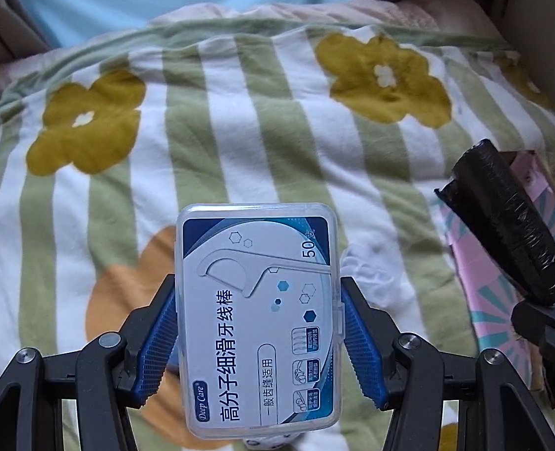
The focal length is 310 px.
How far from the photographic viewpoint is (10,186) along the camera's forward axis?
0.384 m

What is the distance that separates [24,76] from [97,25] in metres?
0.334

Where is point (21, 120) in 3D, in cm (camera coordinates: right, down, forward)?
(-56.5, -22.4, 46.8)

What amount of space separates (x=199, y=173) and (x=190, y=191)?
1.23 inches

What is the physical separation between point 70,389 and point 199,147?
1.343 ft

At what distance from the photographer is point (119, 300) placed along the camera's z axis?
1.153 feet

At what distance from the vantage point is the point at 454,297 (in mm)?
363

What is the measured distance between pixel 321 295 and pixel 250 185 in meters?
0.343

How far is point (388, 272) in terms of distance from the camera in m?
0.384

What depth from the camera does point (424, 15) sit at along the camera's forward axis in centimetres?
62.5

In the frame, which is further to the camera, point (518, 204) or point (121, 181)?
point (121, 181)

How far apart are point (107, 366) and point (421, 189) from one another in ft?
1.524

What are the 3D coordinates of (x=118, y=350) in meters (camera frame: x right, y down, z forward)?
(-0.043, 0.035, 0.070)

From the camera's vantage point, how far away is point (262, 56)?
0.517m

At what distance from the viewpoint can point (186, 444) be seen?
28.0 cm

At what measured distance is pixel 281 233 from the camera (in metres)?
0.103

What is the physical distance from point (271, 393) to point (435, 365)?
55 millimetres

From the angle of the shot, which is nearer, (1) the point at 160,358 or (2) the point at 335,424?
(1) the point at 160,358

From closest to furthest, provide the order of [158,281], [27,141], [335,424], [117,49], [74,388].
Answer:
[74,388] < [335,424] < [158,281] < [27,141] < [117,49]

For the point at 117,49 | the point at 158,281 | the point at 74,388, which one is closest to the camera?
the point at 74,388

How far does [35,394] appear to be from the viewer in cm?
4.9

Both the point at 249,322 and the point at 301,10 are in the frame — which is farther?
the point at 301,10

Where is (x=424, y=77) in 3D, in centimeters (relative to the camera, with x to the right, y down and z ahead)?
(29.0, -27.9, 49.0)
